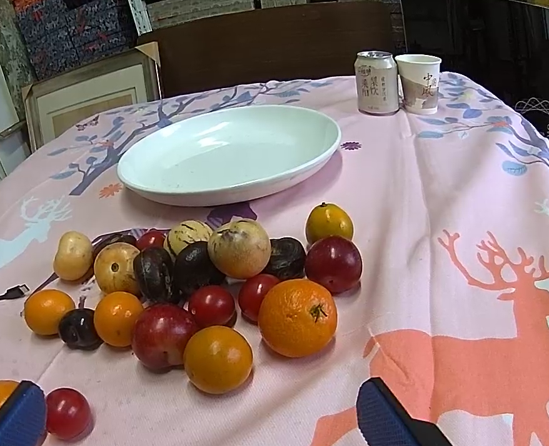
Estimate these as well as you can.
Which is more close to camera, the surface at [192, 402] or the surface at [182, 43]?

the surface at [192, 402]

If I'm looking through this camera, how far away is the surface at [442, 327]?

22.1 centimetres

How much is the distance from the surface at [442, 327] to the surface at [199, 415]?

15.7 centimetres

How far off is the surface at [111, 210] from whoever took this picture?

40.7 centimetres

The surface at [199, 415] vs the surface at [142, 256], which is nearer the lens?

the surface at [199, 415]

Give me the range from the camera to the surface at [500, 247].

27.3 centimetres

